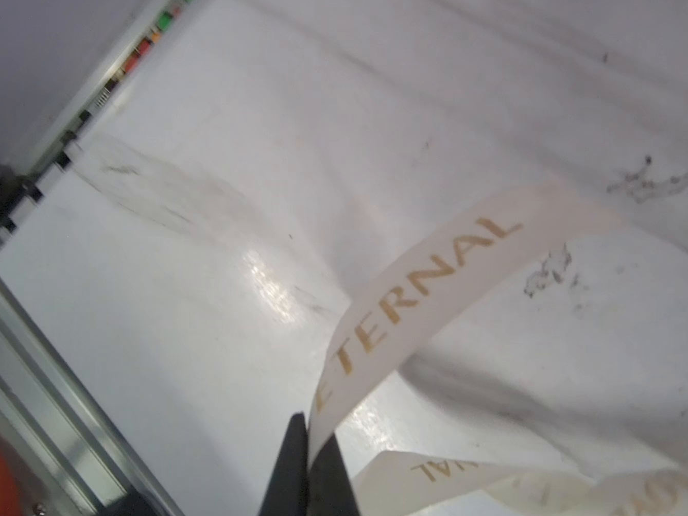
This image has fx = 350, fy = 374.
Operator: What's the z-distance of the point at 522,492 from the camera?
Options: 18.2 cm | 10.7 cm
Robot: 18.2 cm
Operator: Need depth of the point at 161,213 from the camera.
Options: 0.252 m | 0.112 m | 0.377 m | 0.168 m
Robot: 0.168 m
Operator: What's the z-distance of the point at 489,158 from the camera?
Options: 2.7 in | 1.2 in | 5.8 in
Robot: 5.8 in
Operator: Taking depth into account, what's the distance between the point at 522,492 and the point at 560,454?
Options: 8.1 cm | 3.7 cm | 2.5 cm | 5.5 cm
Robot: 2.5 cm
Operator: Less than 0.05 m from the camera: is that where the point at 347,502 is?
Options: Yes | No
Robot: No
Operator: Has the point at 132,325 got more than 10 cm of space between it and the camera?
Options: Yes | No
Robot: Yes
